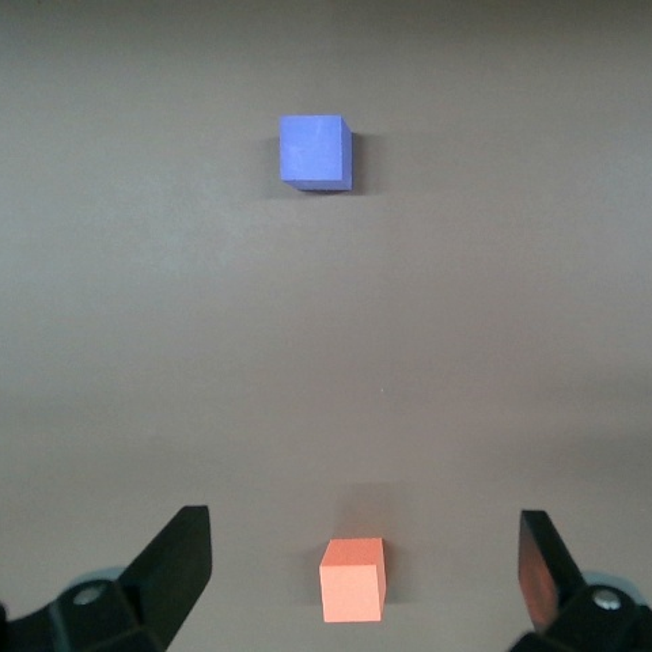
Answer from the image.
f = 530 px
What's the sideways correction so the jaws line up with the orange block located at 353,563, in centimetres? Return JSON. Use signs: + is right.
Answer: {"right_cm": -3.9}
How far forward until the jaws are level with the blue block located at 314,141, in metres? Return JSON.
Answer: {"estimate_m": 0.361}
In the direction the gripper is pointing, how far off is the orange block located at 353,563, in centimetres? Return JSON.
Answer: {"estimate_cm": 36.9}
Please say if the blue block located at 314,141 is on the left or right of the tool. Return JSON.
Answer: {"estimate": "left"}
